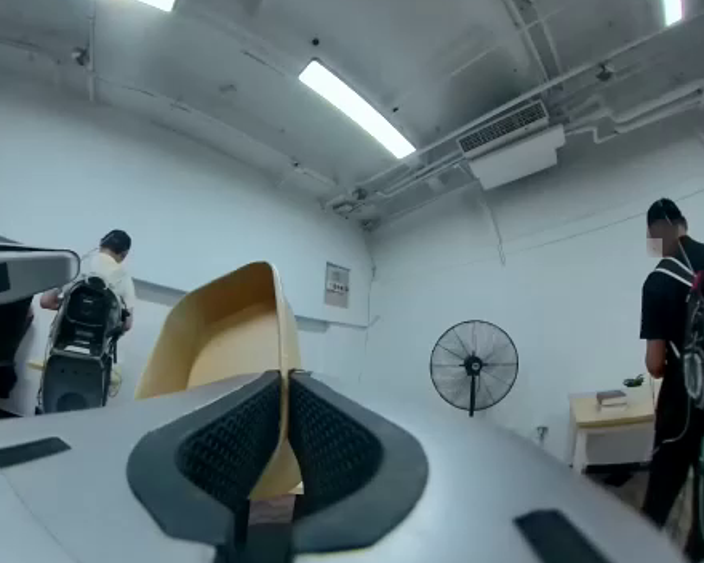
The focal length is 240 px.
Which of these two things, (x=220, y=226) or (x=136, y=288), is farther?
(x=220, y=226)

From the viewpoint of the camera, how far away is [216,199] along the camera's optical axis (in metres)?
2.088

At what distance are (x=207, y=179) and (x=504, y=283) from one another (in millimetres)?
3329

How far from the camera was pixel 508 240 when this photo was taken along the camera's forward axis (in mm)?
2585

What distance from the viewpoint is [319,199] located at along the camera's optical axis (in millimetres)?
3206

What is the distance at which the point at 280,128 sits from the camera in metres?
2.218

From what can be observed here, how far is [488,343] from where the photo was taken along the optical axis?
217.5 cm

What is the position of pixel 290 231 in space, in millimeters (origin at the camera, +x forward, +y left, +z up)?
(2773, 723, 598)

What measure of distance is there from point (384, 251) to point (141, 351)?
331.9 cm

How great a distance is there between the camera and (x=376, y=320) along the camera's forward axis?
11.787ft

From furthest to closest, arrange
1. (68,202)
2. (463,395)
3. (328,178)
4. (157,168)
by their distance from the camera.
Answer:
(328,178) → (463,395) → (157,168) → (68,202)

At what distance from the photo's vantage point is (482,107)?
2.155 metres

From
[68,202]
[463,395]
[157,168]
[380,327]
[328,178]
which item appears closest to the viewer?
[68,202]

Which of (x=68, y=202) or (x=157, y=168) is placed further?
(x=157, y=168)

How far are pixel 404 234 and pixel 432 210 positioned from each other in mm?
530

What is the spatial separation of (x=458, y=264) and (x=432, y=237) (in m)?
0.517

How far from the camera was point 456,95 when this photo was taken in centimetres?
203.3

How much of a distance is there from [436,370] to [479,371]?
1.315 feet

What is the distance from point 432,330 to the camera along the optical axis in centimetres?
301.9

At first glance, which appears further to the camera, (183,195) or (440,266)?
(440,266)

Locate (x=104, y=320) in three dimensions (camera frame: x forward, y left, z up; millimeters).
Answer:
(835, 1225, -255)

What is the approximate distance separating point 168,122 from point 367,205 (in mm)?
2708

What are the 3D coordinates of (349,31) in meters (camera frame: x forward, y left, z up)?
(1.395, -0.114, 2.007)
